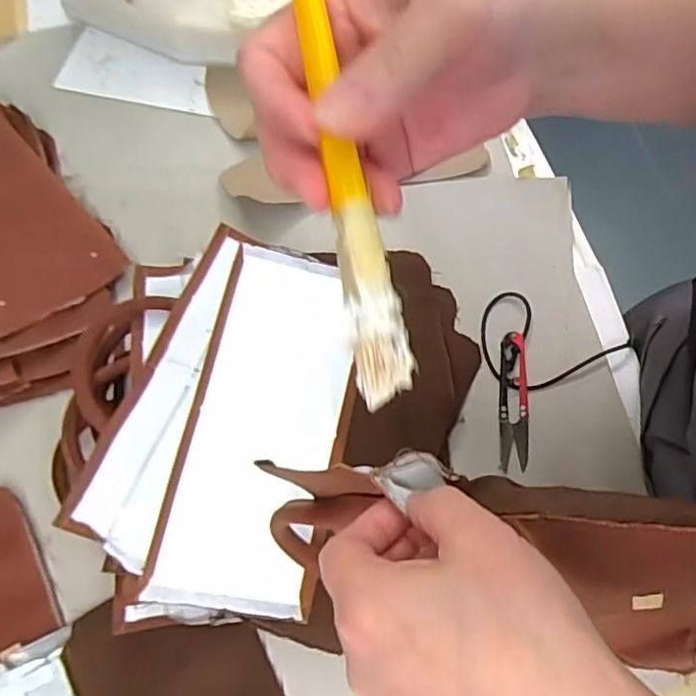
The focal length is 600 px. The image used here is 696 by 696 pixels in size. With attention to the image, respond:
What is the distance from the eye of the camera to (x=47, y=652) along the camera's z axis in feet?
1.517

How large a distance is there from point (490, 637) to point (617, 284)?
3.515ft

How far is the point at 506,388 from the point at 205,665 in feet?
0.958

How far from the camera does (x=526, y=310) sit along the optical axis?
466 millimetres

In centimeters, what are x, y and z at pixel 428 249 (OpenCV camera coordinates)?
(7.2, -8.3, 49.6)

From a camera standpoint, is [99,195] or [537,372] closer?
[537,372]

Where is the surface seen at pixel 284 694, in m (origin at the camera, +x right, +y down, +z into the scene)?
(-0.039, 0.243, 0.438)

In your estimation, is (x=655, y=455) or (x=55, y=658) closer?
(x=655, y=455)

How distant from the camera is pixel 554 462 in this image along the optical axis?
1.434 ft

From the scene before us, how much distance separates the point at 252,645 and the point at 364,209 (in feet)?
1.212

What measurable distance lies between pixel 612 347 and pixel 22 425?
1.534 feet

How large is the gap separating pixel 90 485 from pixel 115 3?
41.5 centimetres

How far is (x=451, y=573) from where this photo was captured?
0.652 feet

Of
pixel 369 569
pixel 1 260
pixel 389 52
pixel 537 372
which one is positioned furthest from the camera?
pixel 1 260

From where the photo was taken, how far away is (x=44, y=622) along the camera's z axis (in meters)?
0.476

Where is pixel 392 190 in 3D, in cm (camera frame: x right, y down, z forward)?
(1.7, -5.3, 20.1)

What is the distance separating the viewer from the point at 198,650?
449 mm

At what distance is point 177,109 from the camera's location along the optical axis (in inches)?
22.94

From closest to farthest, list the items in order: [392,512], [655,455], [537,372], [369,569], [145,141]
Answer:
[369,569]
[392,512]
[655,455]
[537,372]
[145,141]

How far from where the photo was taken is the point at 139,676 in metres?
0.447

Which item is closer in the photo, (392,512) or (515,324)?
(392,512)

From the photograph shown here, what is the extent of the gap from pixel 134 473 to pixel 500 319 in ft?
0.947

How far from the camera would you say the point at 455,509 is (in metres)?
0.225
